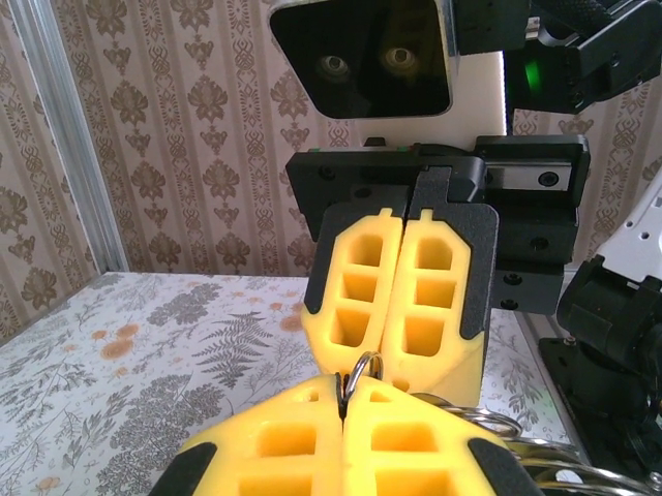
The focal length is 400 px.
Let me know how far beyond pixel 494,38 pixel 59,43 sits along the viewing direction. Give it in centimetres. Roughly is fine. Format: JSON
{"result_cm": 55}
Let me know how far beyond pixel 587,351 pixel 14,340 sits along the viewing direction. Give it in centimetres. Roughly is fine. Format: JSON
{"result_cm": 18}
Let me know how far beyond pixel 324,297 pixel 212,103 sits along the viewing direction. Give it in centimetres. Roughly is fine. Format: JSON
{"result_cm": 53}
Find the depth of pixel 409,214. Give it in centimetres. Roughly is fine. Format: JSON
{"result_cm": 12}
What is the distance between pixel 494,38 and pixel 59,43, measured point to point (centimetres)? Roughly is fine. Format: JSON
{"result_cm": 78}
